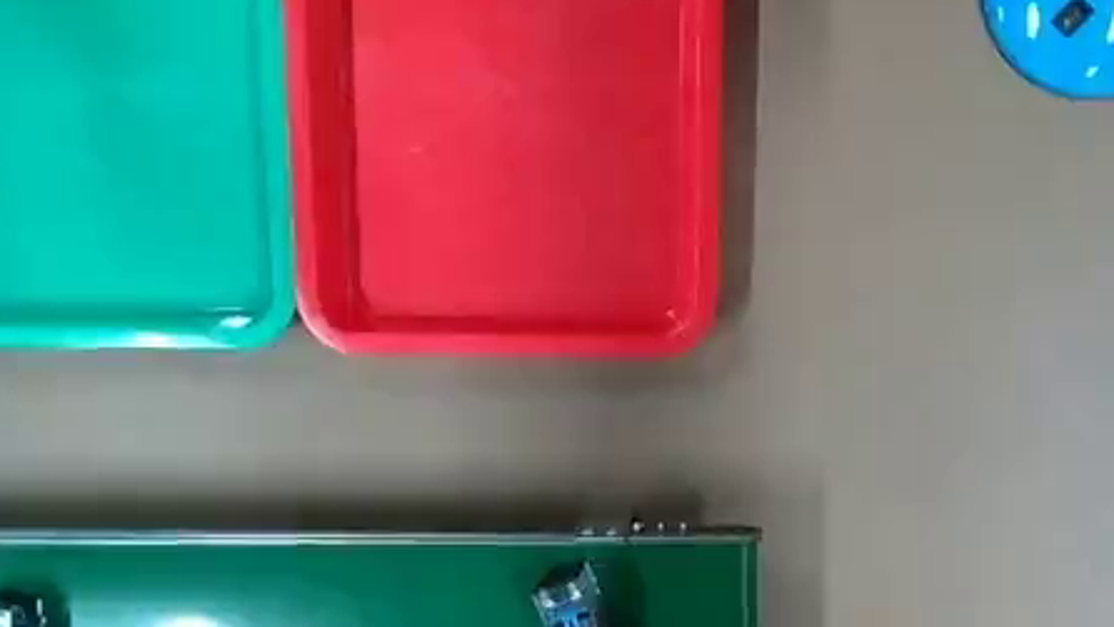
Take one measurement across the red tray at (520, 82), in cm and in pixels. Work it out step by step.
Physical span ~ 25.8 cm
Edge pixels: (293, 82), (720, 82)
Span in pixels = 720 - 293 = 427 px
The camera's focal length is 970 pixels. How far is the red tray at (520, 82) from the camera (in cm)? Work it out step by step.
Depth = focal length * physical span / span in pixels = 970 * 25.8 / 427 = 58.6 cm
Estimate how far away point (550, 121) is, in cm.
61.3
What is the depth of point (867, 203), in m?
0.623
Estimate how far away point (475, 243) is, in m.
0.624
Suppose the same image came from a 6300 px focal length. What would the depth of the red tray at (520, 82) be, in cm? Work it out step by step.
Depth = focal length * physical span / span in pixels = 6300 * 25.8 / 427 = 380.7 cm
